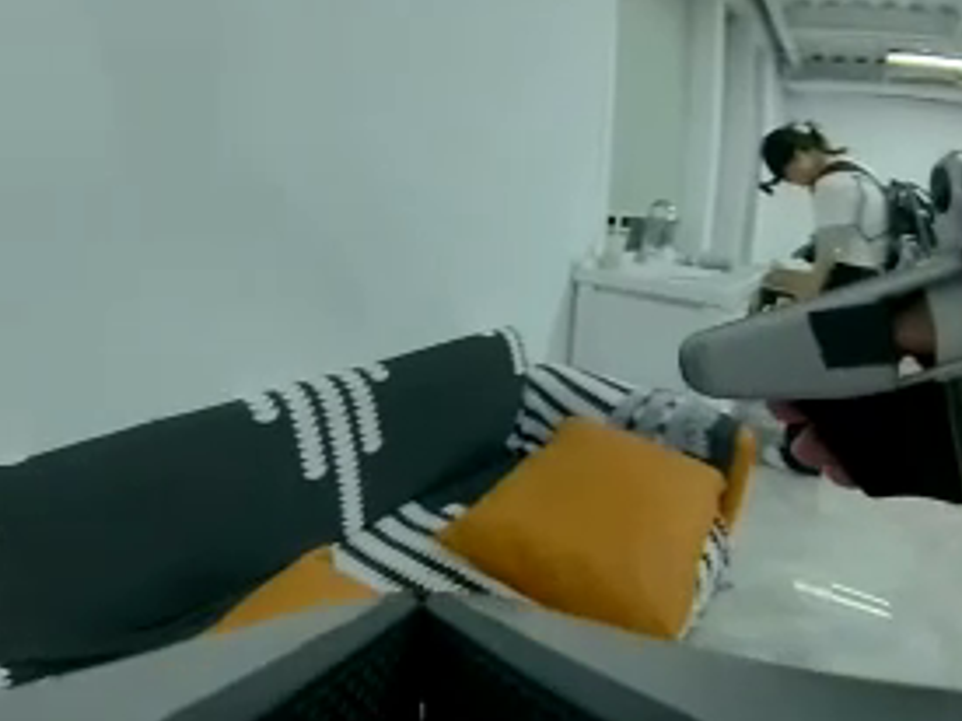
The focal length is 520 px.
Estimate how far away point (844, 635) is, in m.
1.10
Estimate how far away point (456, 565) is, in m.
0.88
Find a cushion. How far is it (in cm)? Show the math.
Position in the image: (599, 530)
Opposite edges: (501, 484), (699, 564)
Span in the image = sqrt((699 - 501)^2 + (564 - 484)^2) = 214 px
Actual span ≈ 34.8 cm
Depth = focal length * actual span / span in the image = 520 * 34.8 / 214 = 84.6 cm
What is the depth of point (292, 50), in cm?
79.8
